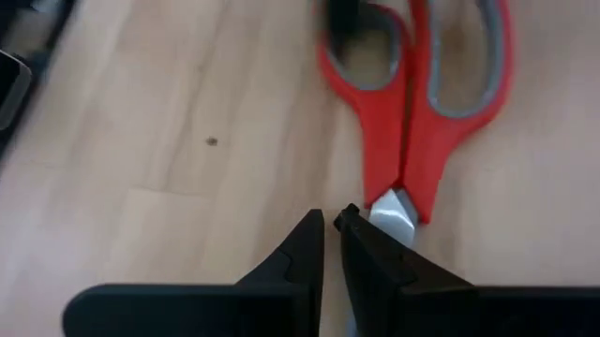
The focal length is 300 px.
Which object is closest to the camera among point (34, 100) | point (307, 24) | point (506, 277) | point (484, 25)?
point (506, 277)

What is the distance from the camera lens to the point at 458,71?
0.114m

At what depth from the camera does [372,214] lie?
10.1cm

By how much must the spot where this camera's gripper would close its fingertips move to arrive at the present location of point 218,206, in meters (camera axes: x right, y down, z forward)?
(-0.043, -0.004, 0.013)

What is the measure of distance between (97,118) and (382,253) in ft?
0.504

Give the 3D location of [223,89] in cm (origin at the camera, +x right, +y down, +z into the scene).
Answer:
(-3.5, -3.7, 14.0)

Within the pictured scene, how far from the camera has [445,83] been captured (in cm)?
11.4

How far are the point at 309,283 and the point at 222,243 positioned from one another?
0.066 metres

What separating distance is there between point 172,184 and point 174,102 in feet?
0.135

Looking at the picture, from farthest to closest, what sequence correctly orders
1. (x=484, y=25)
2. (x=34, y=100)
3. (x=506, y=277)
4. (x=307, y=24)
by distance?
(x=34, y=100), (x=307, y=24), (x=484, y=25), (x=506, y=277)

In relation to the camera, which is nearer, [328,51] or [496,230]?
[496,230]

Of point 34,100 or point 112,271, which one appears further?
point 34,100

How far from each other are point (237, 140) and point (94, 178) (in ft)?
0.239

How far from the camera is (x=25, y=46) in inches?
7.00

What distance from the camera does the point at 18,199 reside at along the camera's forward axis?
147 mm

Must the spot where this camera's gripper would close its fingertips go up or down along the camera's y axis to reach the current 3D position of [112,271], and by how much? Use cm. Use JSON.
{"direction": "down", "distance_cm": 2.3}

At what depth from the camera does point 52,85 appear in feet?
0.543

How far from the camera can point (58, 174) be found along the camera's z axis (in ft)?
0.483

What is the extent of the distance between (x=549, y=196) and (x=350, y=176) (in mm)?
63

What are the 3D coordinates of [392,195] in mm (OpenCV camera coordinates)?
(30, 8, 101)

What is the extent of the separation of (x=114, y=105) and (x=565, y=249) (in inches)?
7.58

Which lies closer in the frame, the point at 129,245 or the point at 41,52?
the point at 129,245

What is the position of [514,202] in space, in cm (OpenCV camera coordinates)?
(6.9, 1.0, 9.7)

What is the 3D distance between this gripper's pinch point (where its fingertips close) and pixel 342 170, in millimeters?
19

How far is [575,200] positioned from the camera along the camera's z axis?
94 mm

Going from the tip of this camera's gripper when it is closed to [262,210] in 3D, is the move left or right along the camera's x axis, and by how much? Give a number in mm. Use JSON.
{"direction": "left", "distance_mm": 25}

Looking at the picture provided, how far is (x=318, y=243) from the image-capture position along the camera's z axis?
0.078 m
